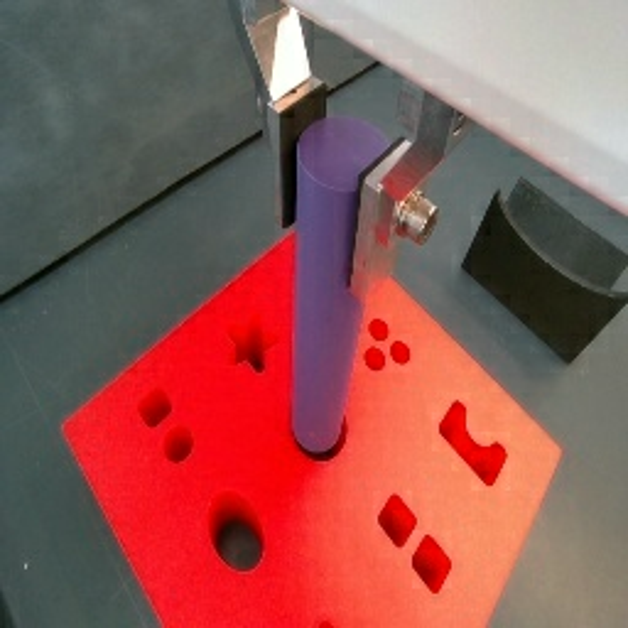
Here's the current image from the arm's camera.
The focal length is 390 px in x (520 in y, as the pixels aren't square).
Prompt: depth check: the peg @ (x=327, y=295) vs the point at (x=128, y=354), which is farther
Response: The point at (x=128, y=354).

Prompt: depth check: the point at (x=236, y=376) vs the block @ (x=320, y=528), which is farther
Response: The point at (x=236, y=376).

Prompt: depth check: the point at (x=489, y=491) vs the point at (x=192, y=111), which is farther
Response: The point at (x=192, y=111).

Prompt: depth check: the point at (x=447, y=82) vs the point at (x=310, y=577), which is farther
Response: The point at (x=310, y=577).

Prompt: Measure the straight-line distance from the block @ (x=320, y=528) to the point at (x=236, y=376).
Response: ~0.089 meters.

